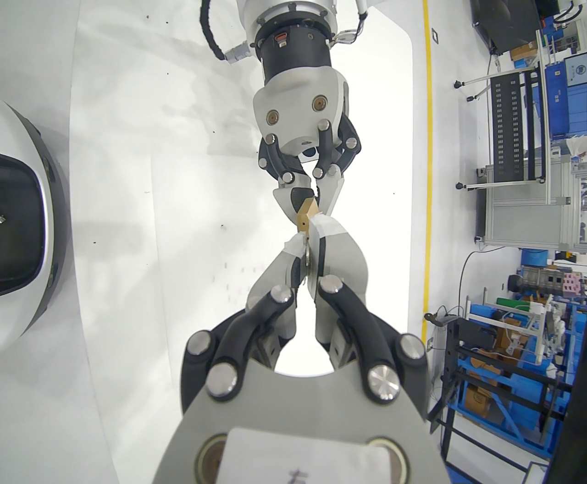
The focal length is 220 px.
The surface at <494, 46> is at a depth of 330.7 cm.
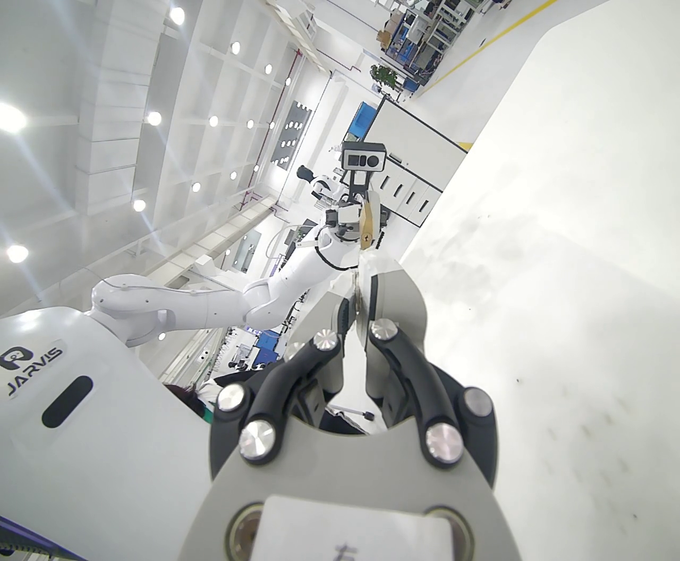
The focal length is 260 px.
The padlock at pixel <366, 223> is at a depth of 31.4 cm.
